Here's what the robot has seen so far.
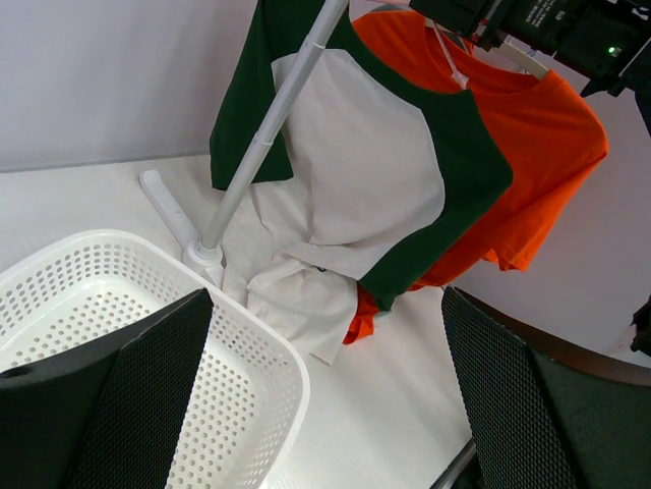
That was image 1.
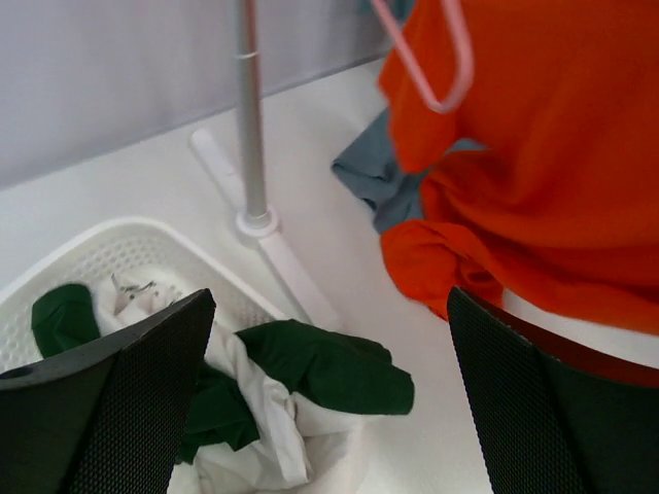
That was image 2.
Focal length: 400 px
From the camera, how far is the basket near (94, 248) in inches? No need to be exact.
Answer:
Somewhere near 17 inches.
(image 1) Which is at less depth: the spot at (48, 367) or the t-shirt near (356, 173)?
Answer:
The spot at (48, 367) is closer to the camera.
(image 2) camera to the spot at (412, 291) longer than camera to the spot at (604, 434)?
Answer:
Yes
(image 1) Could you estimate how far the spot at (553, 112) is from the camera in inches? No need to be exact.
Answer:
21 inches.
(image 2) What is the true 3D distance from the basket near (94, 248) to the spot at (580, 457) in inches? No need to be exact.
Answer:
Looks like 19 inches.
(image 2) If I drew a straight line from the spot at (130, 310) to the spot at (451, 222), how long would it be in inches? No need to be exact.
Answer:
I'd say 15 inches.
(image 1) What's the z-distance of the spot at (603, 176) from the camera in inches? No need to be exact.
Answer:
Its depth is about 27 inches.
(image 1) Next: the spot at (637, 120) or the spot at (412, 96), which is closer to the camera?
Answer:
Pretty sure it's the spot at (412, 96).
